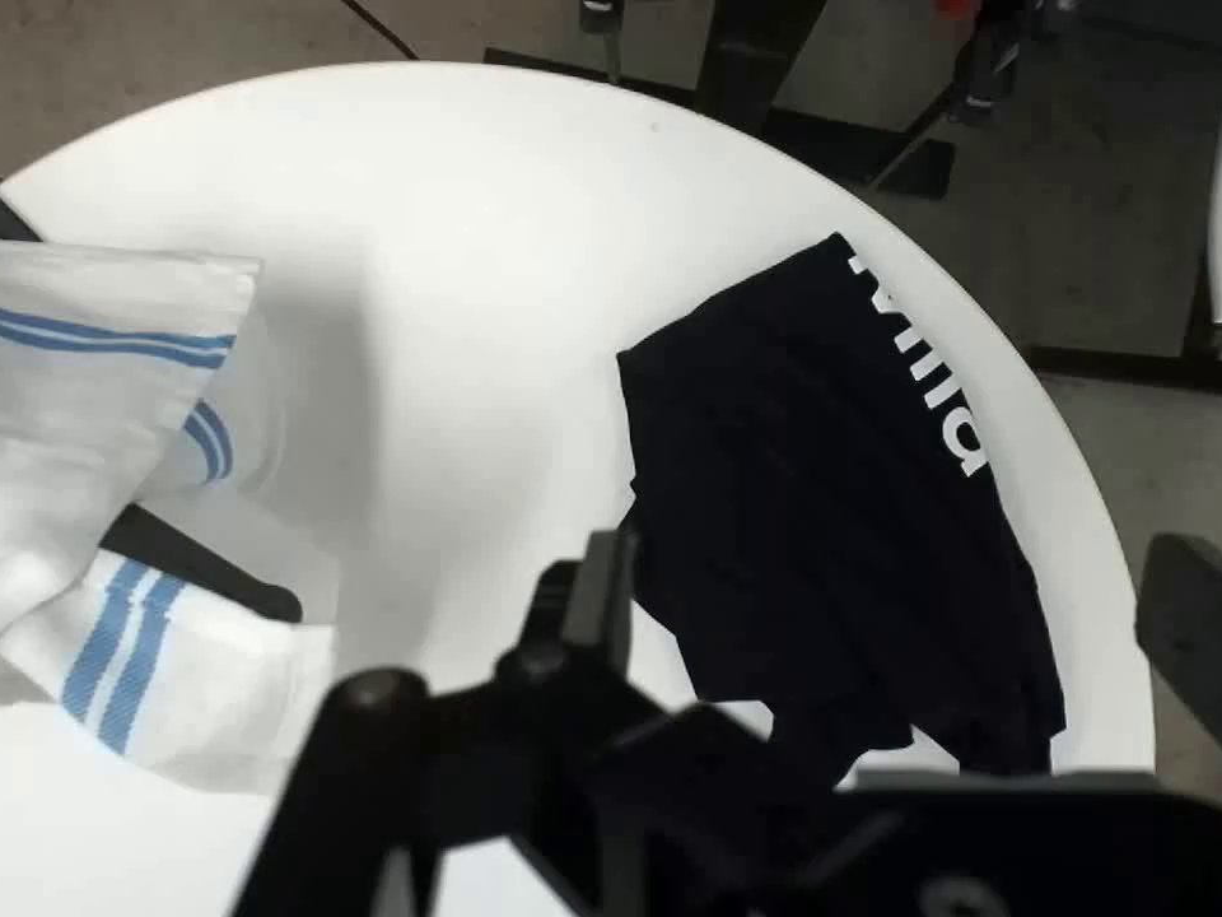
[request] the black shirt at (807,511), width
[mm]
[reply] About 233 millimetres across.
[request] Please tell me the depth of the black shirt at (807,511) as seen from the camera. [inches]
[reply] About 22.9 inches from the camera.
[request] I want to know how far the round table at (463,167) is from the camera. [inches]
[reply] About 22.1 inches.
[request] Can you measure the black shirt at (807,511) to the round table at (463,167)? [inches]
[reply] My estimate is 11.6 inches.
